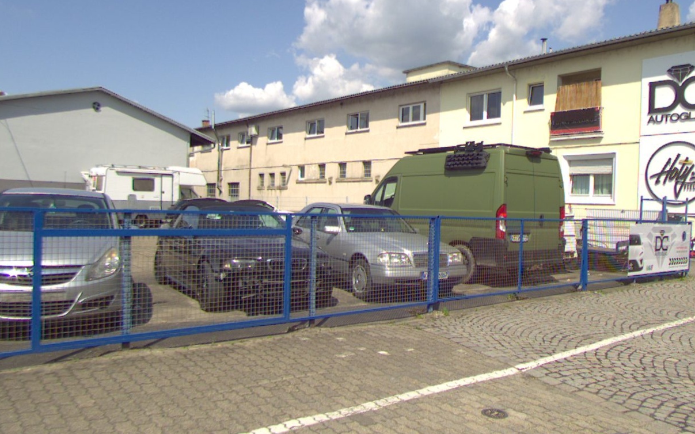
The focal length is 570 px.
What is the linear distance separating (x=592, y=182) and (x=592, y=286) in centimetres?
1130

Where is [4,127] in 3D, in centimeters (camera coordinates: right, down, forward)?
(-1721, -433, 2961)

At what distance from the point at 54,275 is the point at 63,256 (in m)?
0.19

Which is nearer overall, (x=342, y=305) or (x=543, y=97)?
(x=342, y=305)

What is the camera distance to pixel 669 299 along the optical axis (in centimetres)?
921

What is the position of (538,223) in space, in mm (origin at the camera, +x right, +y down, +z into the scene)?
(3065, 101, 9054)

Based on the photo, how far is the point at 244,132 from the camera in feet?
138

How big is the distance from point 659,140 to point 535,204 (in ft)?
35.4

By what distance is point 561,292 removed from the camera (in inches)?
387

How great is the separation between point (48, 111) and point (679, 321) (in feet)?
103

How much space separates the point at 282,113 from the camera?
3757 cm

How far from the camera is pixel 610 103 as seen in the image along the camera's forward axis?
786 inches

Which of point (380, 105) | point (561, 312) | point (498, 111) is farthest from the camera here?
point (380, 105)

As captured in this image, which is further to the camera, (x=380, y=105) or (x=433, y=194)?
(x=380, y=105)

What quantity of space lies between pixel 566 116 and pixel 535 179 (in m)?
11.8

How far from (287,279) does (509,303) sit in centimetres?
388

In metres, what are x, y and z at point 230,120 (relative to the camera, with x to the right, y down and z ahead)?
(-8.54, -6.76, 42.15)

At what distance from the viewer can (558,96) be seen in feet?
70.1

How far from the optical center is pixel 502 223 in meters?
10.0

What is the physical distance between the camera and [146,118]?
3387 centimetres

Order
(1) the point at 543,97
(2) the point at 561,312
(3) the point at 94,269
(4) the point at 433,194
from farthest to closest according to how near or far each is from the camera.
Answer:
(1) the point at 543,97, (4) the point at 433,194, (2) the point at 561,312, (3) the point at 94,269

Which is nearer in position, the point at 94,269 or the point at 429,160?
the point at 94,269

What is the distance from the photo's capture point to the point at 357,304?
8.04m
